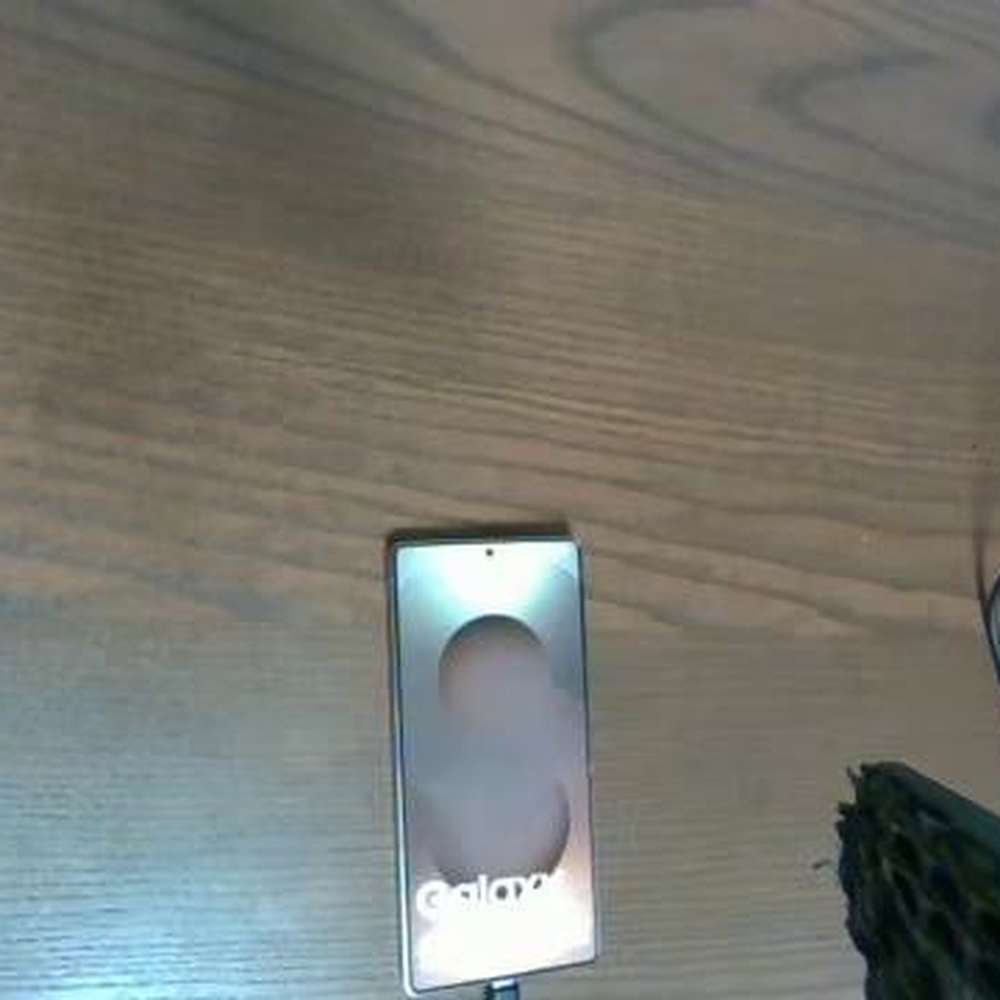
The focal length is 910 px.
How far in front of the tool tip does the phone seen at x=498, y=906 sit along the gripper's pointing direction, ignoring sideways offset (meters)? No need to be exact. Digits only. 0.16
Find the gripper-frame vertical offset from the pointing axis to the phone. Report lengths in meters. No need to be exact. down: 0.21
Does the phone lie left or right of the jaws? right
